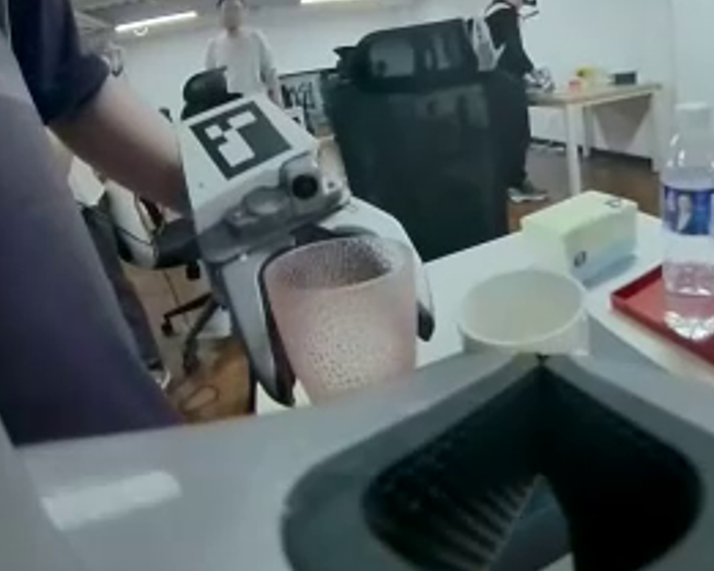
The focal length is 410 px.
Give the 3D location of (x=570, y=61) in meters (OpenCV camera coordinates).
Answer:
(1.777, -1.965, 2.936)

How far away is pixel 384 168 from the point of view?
42.19 inches

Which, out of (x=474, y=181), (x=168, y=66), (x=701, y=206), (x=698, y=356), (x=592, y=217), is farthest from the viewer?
(x=168, y=66)

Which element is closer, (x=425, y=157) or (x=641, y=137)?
(x=425, y=157)

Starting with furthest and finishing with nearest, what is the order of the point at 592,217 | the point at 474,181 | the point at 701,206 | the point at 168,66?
the point at 168,66 → the point at 474,181 → the point at 592,217 → the point at 701,206

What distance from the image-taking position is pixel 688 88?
5.927ft

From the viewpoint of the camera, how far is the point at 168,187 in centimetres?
40.3

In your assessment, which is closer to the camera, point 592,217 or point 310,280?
point 310,280

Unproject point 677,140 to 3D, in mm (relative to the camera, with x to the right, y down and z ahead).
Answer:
(256, -109, 252)

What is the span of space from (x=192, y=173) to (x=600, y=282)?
44.2 centimetres

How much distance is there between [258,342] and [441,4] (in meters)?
5.51

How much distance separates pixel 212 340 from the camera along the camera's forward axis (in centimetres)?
221.7

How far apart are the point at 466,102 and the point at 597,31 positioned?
107.25 inches

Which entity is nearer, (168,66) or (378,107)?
(378,107)

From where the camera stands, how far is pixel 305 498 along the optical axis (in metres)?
0.06

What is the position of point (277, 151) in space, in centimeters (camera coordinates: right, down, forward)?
(-5.6, -8.5, 28.1)

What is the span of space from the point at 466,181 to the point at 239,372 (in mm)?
1373

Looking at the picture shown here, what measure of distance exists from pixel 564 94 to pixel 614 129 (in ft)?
3.04

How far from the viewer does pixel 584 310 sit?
212mm

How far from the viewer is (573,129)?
2.32 metres

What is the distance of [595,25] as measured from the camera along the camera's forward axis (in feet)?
8.22

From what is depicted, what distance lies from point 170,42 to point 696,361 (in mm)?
6057

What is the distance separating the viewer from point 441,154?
1.01m
